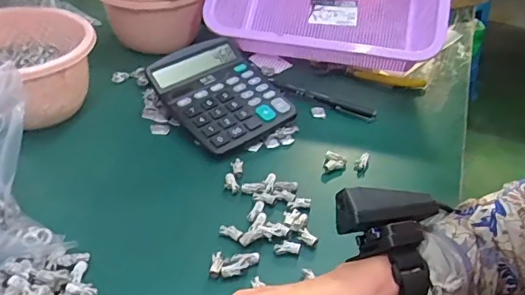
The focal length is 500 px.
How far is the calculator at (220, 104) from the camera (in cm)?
57.7
